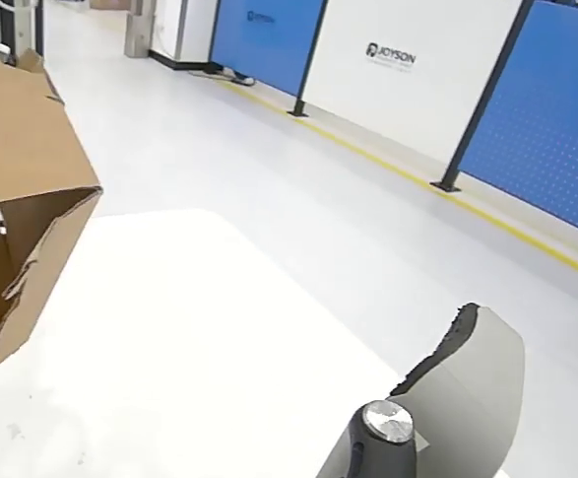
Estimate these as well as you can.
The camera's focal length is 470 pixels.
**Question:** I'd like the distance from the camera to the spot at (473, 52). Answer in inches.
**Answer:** 124.6 in

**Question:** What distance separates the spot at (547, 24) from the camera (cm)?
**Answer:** 286.3 cm

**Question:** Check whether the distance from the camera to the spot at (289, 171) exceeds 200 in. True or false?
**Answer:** false

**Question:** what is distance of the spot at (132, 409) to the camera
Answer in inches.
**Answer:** 15.9 in

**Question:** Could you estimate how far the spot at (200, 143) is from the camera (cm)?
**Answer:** 302.9 cm

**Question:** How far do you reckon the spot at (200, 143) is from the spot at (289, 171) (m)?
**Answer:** 0.597 m

